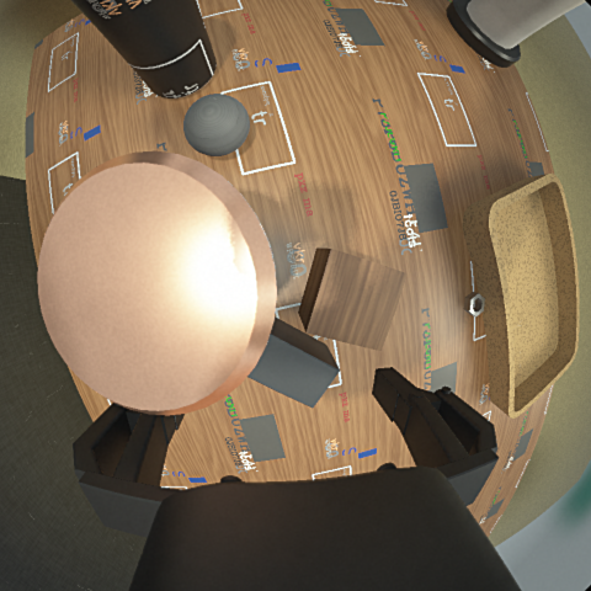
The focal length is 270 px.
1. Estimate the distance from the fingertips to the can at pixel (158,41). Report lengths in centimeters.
18.9 centimeters.
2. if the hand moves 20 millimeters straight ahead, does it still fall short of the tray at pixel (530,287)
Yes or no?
Yes.
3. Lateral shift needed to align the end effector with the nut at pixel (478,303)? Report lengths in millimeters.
Right: 160 millimeters.
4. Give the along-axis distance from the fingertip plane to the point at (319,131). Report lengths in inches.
2.1 inches.
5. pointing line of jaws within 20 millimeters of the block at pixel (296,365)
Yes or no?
Yes.
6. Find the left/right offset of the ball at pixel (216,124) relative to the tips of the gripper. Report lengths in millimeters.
Left: 35 millimeters.
